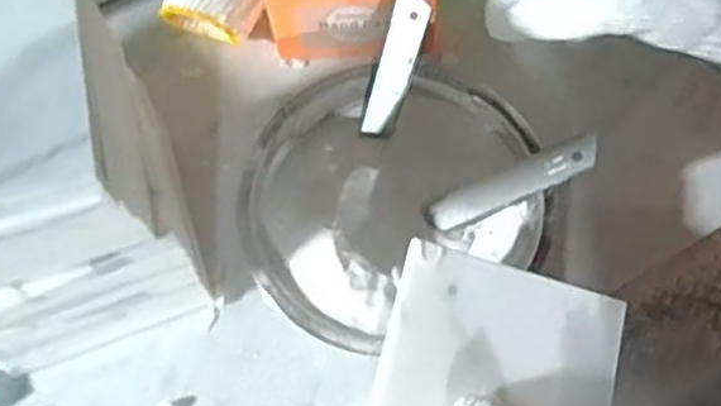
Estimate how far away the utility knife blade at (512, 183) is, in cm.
38.4
